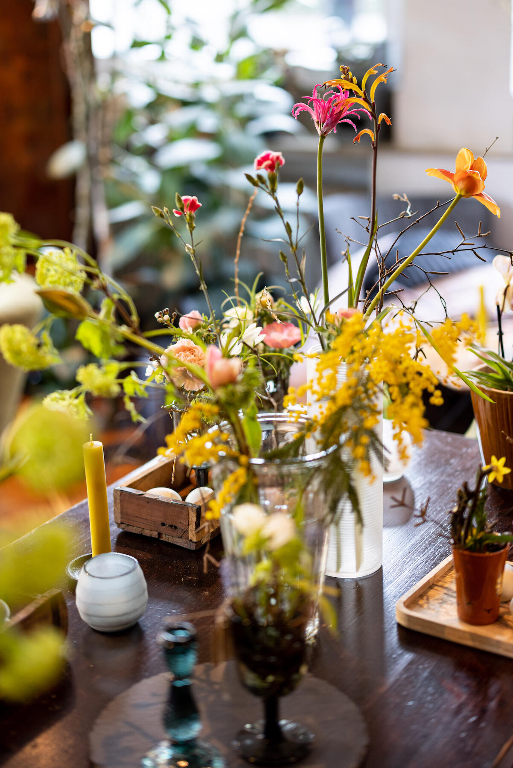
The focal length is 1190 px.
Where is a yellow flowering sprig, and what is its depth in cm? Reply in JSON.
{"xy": [370, 377], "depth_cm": 119.2}
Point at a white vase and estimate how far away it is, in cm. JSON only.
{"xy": [348, 529], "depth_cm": 138.2}
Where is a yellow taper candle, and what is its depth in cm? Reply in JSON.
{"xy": [97, 496], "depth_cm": 142.0}
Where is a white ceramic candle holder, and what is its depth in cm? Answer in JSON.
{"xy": [111, 592], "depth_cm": 129.5}
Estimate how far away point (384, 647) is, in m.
1.291
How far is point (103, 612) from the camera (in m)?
1.298
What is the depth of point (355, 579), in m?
1.413
